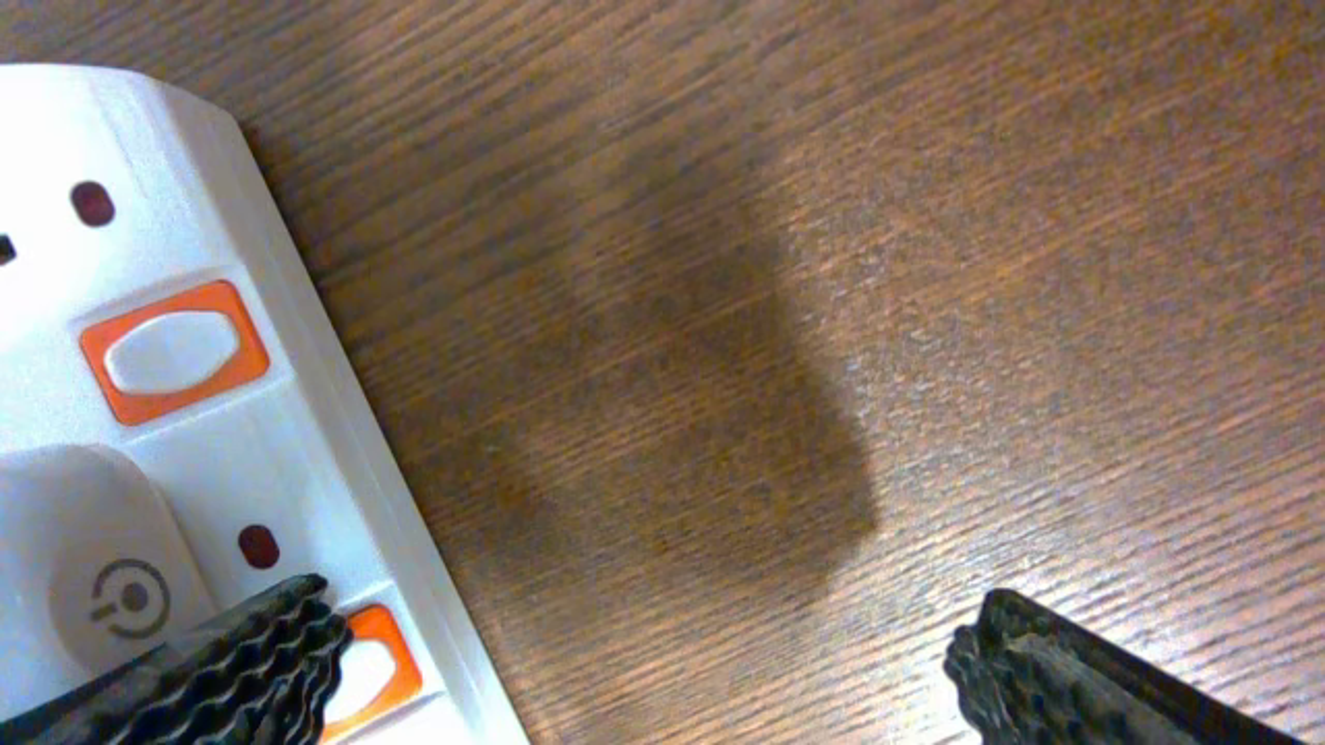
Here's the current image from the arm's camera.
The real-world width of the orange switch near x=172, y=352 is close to 0.015m.
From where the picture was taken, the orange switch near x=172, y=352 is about 0.098m away.
